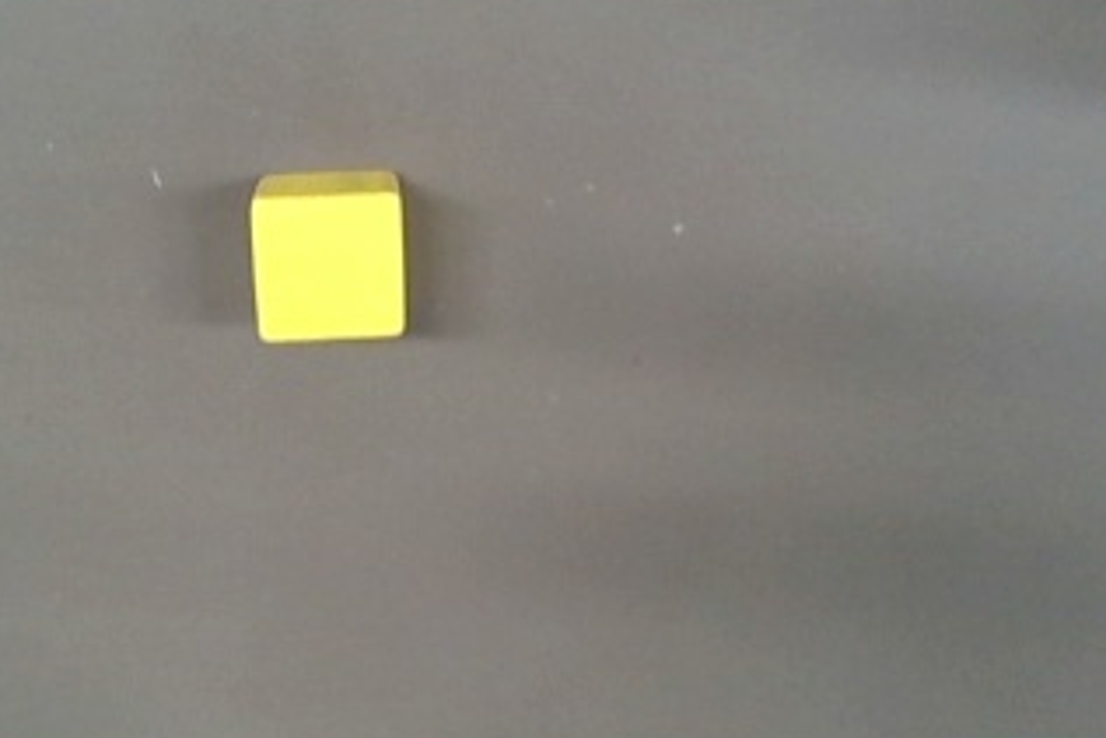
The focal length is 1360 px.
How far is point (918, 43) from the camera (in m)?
0.480
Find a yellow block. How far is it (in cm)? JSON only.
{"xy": [323, 225], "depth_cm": 44.7}
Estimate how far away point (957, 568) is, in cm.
54.0
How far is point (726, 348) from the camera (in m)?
0.512
